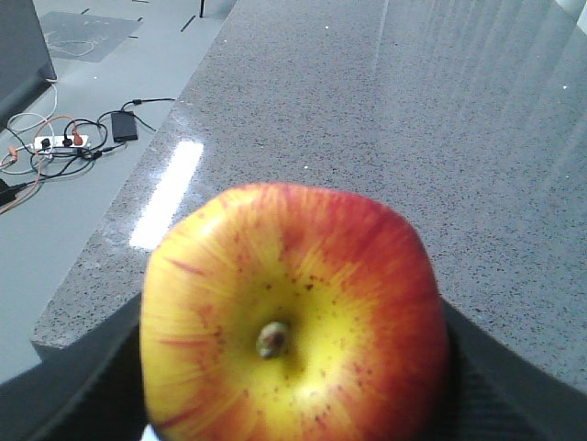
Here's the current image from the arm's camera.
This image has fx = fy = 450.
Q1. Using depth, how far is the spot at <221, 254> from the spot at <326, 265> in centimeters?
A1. 2 centimeters

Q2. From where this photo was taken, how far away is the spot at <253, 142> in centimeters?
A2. 54 centimeters

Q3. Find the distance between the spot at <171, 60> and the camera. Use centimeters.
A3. 259 centimeters

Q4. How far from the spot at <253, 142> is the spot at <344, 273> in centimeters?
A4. 46 centimeters

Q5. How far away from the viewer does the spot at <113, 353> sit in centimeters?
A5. 8 centimeters

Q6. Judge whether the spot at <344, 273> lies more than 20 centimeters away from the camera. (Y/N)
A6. N

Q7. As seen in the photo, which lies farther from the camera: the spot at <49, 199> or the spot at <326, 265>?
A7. the spot at <49, 199>

